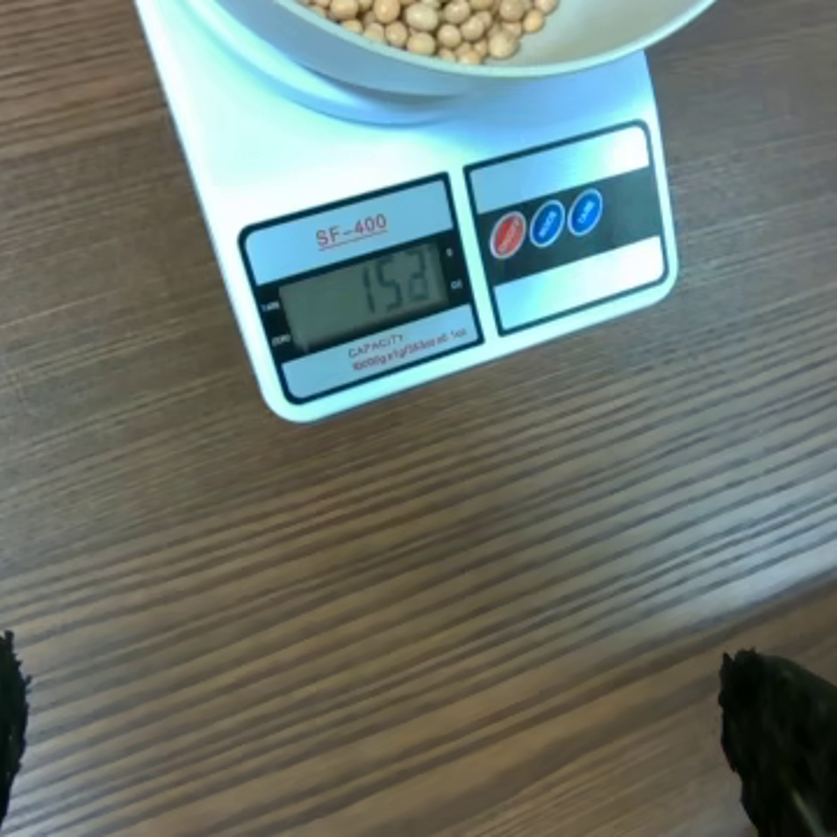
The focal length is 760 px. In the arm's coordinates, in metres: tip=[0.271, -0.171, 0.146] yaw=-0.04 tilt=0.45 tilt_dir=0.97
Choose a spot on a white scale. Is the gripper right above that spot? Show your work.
White scale: at (440, 240)
Where the gripper would land: (269, 485)
Offset right in the picture ≈ 0.051 m
Offset up in the picture ≈ 0.079 m
Picture right, in the arm's axes = (cos(yaw), sin(yaw)) = (cos(-0.04), sin(-0.04)) = (0.999, -0.040)
Picture up, in the arm's axes = (-sin(yaw), cos(yaw)) = (0.040, 0.999)
Move = offset right × picture right + offset up × picture up = 0.051 × (0.999, -0.040) + 0.079 × (0.040, 0.999) = (0.054, 0.077) m
Goal = tip + move = (0.271, -0.171) + (0.054, 0.077) = (0.325, -0.094) m
Distance to move = √(0.054² + 0.077²) = 0.094 m
Lined up (within 0.02 m)? 0.094 ≥ 0.02, so no
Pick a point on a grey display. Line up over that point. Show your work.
Grey display: at (382, 289)
Where the gripper would land: (269, 485)
Offset right in the picture ≈ 0.033 m
Offset up in the picture ≈ 0.063 m
Picture right, in the arm's axes = (cos(yaw), sin(yaw)) = (cos(-0.04), sin(-0.04)) = (0.999, -0.040)
Picture up, in the arm's axes = (-sin(yaw), cos(yaw)) = (0.040, 0.999)
Move = offset right × picture right + offset up × picture up = 0.033 × (0.999, -0.040) + 0.063 × (0.040, 0.999) = (0.035, 0.062) m
Goal = tip + move = (0.271, -0.171) + (0.035, 0.062) = (0.306, -0.109) m
Distance to move = √(0.035² + 0.062²) = 0.071 m
Lined up before moving (within 0.02 m)? 0.071 ≥ 0.02, so no
